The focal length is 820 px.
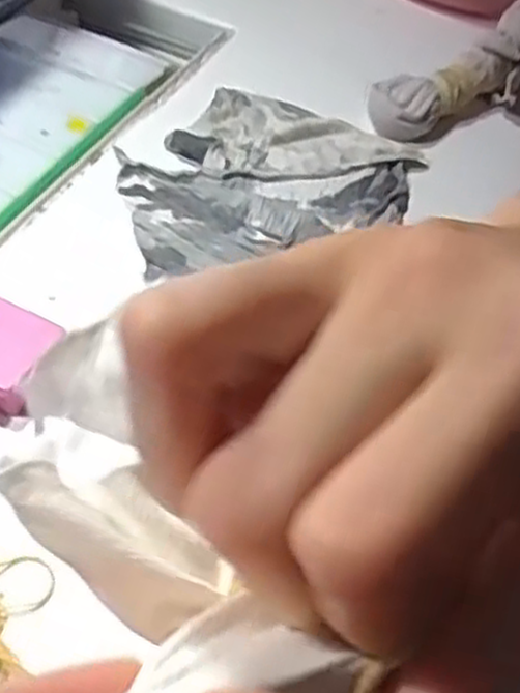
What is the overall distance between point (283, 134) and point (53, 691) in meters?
0.434

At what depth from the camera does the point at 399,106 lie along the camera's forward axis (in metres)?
0.499

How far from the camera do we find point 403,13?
0.623m

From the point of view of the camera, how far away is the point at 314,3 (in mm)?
655

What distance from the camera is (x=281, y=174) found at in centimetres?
48.4

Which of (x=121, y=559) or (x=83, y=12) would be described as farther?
(x=83, y=12)

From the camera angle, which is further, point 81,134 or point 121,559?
point 81,134

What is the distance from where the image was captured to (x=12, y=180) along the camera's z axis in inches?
17.98

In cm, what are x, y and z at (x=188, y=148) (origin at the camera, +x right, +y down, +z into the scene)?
(-4.2, -11.6, 48.4)

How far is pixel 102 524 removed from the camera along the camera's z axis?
132mm

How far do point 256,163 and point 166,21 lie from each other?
172 millimetres

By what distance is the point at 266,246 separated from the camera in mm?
435

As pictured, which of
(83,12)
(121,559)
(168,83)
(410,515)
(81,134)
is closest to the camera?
(410,515)

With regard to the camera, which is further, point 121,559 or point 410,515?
point 121,559

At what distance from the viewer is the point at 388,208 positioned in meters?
0.465

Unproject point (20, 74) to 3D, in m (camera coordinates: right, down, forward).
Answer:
(-0.147, -0.167, 0.513)

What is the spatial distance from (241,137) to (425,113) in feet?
0.371

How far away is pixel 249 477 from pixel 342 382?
1.8 centimetres

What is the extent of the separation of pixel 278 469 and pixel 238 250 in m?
0.333

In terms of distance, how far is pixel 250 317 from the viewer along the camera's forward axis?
11.5 centimetres

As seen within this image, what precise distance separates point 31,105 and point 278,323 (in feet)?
1.400

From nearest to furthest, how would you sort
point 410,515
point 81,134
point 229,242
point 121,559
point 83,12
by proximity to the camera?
1. point 410,515
2. point 121,559
3. point 229,242
4. point 81,134
5. point 83,12

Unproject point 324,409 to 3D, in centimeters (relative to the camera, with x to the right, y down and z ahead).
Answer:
(0.9, 0.9, 11.0)
